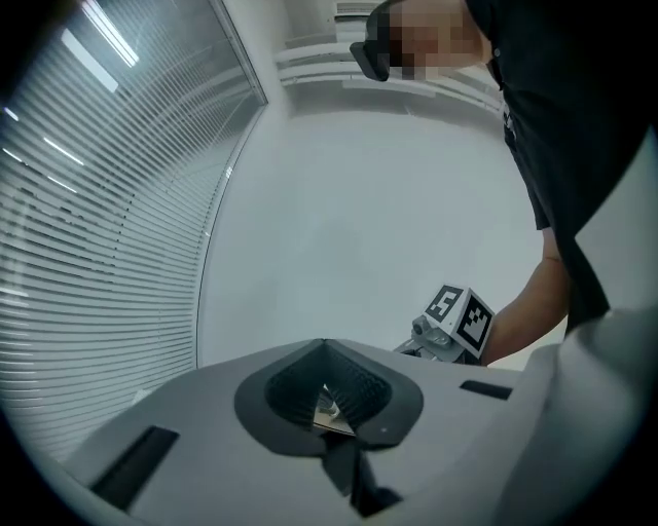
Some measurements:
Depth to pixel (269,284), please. 81.6 centimeters
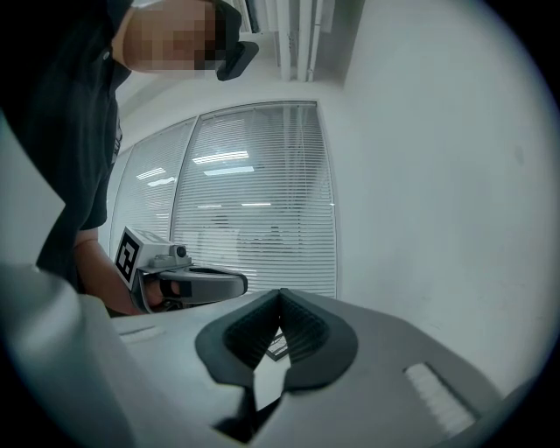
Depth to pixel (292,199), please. 79.2 centimeters
